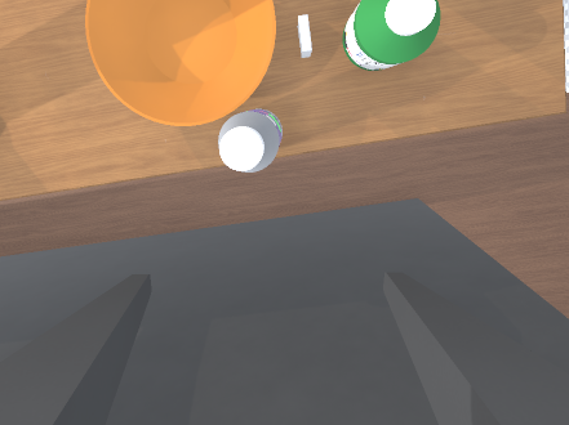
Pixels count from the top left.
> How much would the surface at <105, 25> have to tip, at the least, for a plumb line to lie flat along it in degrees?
42
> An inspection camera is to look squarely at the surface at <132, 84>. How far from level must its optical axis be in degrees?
43
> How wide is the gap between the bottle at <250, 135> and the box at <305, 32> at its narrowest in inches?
2.4
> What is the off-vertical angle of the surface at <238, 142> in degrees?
90
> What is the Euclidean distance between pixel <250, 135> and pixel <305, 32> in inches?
4.9
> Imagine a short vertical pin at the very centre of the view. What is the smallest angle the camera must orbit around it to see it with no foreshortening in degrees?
74
